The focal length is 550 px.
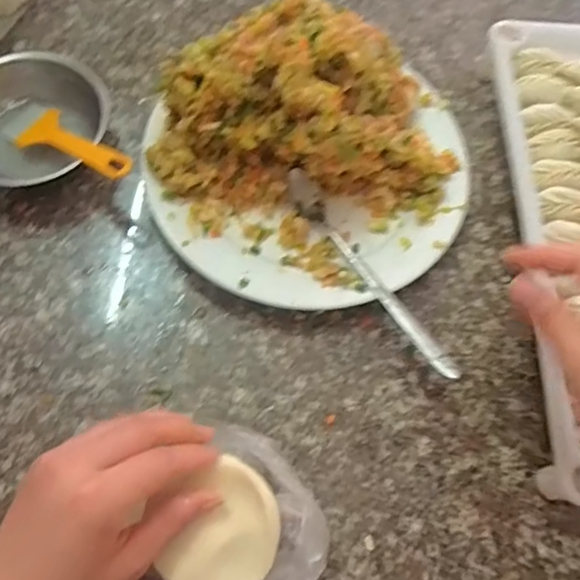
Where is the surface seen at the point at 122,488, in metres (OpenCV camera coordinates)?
(-0.077, 0.091, 0.242)

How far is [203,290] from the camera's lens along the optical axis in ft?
1.333

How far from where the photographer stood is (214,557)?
0.940 ft

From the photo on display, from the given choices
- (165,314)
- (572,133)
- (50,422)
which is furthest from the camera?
(572,133)

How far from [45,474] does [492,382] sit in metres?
0.301

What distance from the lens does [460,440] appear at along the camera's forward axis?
38.3 cm

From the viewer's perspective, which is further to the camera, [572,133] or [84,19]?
[84,19]

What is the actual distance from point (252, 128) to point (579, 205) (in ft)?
0.791

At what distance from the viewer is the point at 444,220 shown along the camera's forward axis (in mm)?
423

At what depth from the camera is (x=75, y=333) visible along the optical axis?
0.384 m

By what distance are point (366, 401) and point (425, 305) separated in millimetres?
88

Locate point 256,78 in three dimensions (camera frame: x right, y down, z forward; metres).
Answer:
(-0.024, -0.141, 0.371)

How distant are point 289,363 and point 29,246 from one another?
8.54 inches

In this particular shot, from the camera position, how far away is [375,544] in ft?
1.147

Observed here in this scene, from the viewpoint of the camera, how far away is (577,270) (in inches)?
11.80

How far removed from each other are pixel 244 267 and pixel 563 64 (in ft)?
1.006

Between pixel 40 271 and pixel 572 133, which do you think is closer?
pixel 40 271

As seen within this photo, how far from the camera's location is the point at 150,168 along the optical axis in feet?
1.328

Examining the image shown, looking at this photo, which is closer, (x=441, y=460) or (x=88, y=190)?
(x=441, y=460)

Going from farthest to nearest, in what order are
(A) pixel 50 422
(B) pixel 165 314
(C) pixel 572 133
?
(C) pixel 572 133
(B) pixel 165 314
(A) pixel 50 422

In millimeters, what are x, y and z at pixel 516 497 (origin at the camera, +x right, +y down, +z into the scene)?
(148, 138, 371)

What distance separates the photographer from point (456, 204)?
16.87 inches

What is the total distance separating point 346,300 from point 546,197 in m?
0.165
